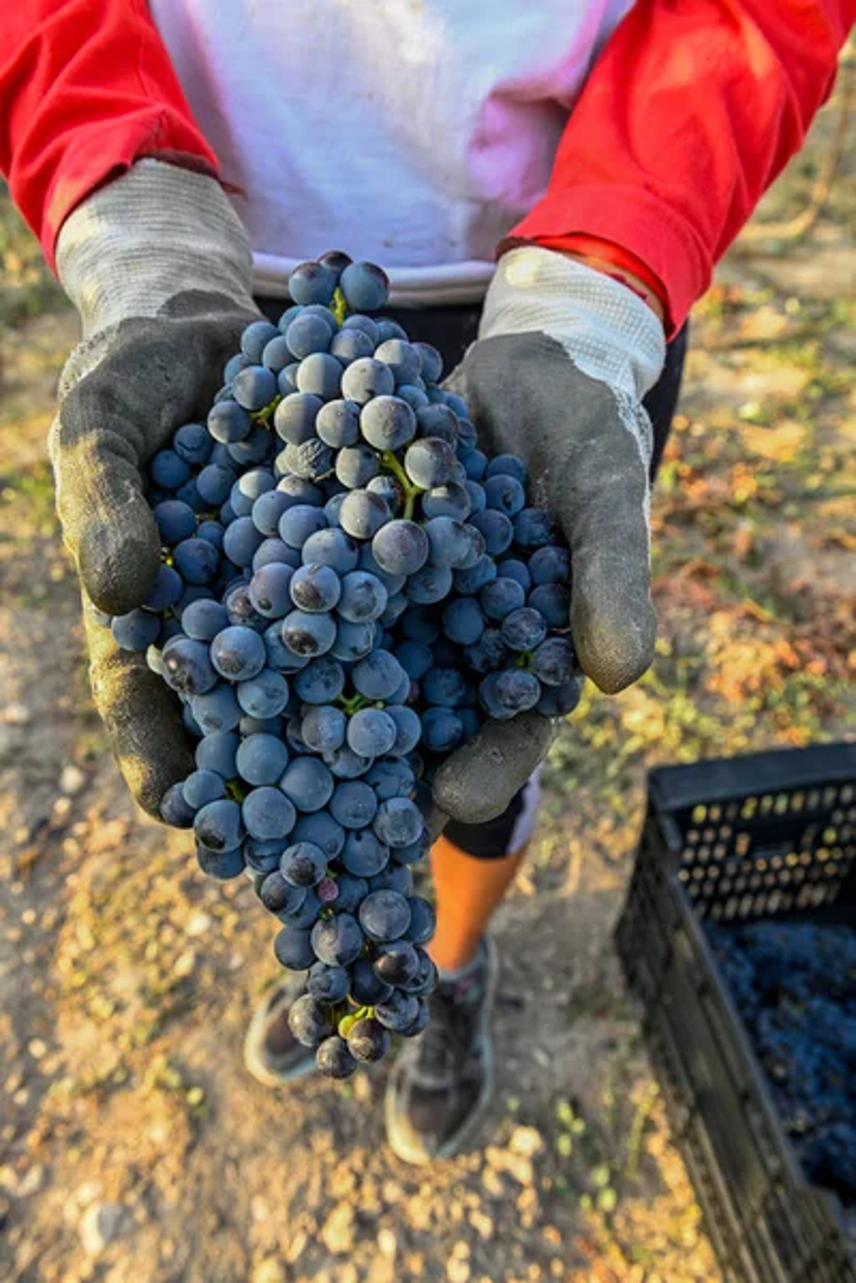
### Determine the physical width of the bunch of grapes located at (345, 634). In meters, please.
0.13

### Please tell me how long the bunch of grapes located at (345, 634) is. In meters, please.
0.23

